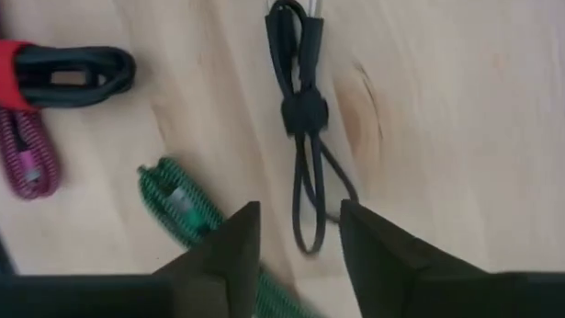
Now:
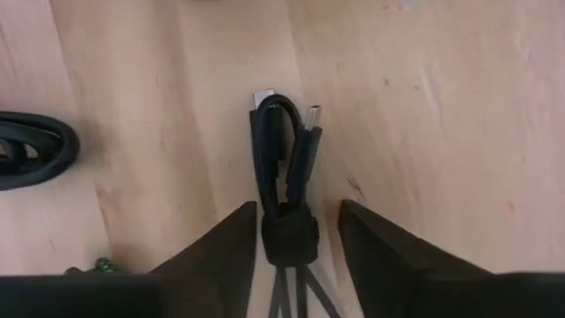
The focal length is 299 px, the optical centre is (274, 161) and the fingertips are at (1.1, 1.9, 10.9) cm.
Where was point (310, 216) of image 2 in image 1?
[320, 97]
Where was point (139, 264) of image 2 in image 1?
[192, 166]
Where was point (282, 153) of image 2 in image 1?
[293, 49]
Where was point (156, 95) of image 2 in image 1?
[190, 19]
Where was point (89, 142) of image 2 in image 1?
[141, 68]
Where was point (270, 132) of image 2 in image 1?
[282, 32]
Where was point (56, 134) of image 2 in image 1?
[116, 58]
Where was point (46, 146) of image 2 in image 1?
[109, 66]
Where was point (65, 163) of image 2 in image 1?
[125, 80]
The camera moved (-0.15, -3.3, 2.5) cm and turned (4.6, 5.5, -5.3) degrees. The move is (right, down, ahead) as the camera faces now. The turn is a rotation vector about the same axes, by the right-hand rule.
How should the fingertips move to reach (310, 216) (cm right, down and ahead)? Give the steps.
Match in image 1: (320, 97)
Lens distortion: small
Corrected for the turn = (320, 97) rotated by (-4.6, -5.5, 5.3) degrees = (295, 125)
Disparity in y = 125 - 216 = -91 px
Pixels from centre = 125 - 161 = -36 px
Depth = (focal length * move down - pixels from centre * move ahead) / disparity = (299 * (-3.3) - (-36) * 2.5) / (-91) = (-986.7 - (-90)) / (-91) = -896.7 / (-91) = 9.9 cm
Right of the camera = (x - centre x) * depth / focal length = (310 - 274) * 9.9 / 299 = 1.2 cm
Down from the camera = (y - centre y) * depth / focal length = (216 - 161) * 9.9 / 299 = 1.8 cm
From the fingertips = (right, down, depth) - fingertips = (1.2, 1.8, 9.9) - (1.1, 1.9, 10.9) = (0.1, -0.1, -1.0) cm
Between the fingers? yes
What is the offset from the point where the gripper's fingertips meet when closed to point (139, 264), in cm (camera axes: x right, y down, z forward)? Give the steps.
Match in image 1: (192, 166)
Lens distortion: small
Corrected for the turn = (192, 166) rotated by (-4.6, -5.5, 5.3) degrees = (159, 181)
Disparity in y = 181 - 264 = -83 px
Pixels from centre = 181 - 161 = 20 px
Depth = (focal length * move down - pixels from centre * move ahead) / disparity = (299 * (-3.3) - 20 * 2.5) / (-83) = (-986.7 - 50) / (-83) = -1036.7 / (-83) = 12.5 cm
Right of the camera = (x - centre x) * depth / focal length = (139 - 274) * 12.5 / 299 = -5.6 cm
Down from the camera = (y - centre y) * depth / focal length = (264 - 161) * 12.5 / 299 = 4.3 cm
From the fingertips = (right, down, depth) - fingertips = (-5.6, 4.3, 12.5) - (1.1, 1.9, 10.9) = (-6.7, 2.4, 1.6) cm
Between the fingers? no
